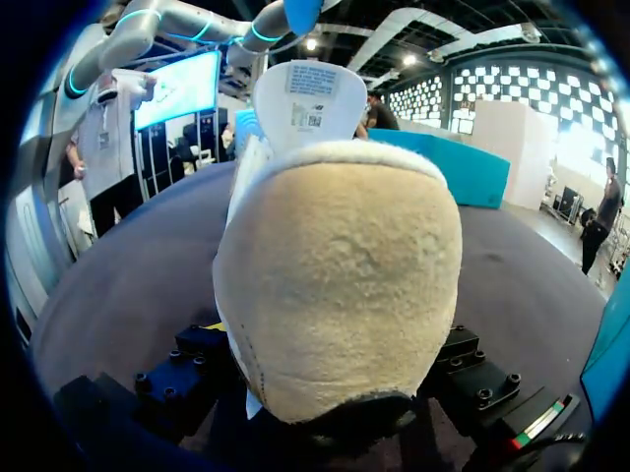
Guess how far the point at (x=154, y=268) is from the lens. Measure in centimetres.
Roughly 16.8 centimetres.
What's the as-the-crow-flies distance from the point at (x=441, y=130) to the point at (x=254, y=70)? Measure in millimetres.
I get 5772 millimetres.
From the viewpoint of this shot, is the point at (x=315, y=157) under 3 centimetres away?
No
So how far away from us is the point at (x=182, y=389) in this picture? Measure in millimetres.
It's about 38 millimetres away.
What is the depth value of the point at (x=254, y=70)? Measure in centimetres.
I'd estimate 400.0 centimetres.
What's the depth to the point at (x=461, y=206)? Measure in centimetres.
Approximately 39.4 centimetres.
